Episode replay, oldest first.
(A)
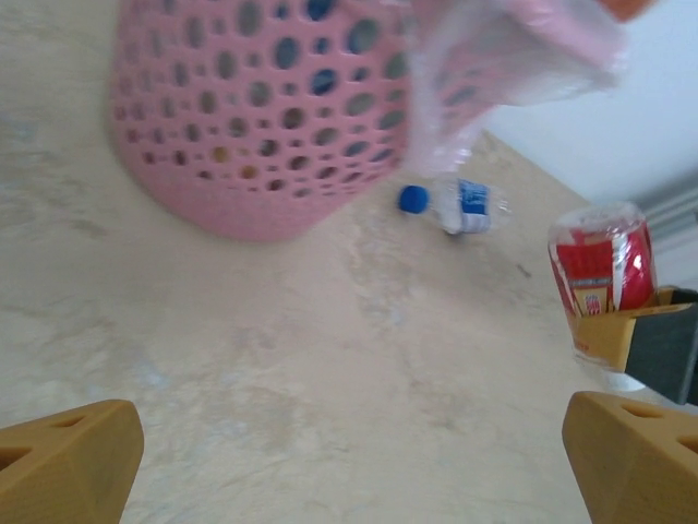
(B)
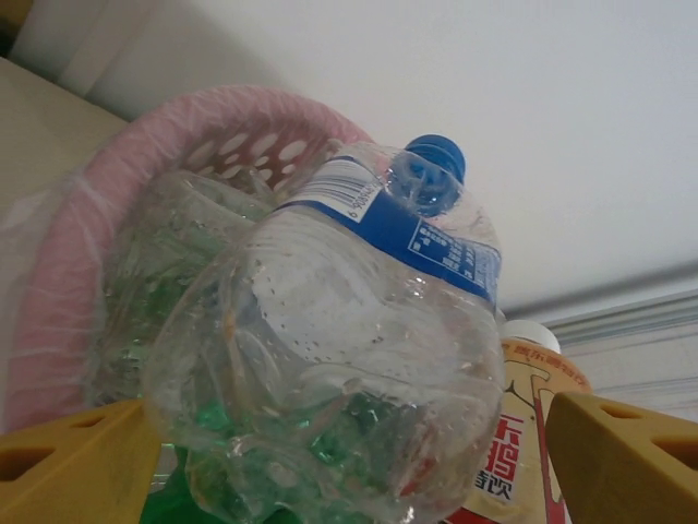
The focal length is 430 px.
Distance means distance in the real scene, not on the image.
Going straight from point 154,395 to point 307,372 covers 3.4 centimeters.
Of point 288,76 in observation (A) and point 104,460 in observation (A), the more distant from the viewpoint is point 288,76 in observation (A).
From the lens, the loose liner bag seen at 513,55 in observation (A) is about 15.1 centimeters away.
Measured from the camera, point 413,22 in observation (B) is 36.7 centimeters away.
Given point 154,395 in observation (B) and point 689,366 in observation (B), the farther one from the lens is point 689,366 in observation (B).
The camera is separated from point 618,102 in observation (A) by 68.2 centimeters.
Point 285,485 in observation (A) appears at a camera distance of 28.0 centimeters.
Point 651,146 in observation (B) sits 51.1 centimeters from the camera.
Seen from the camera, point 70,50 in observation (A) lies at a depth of 31.7 centimeters.
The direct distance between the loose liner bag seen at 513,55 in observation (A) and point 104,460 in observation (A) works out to 17.0 centimeters.
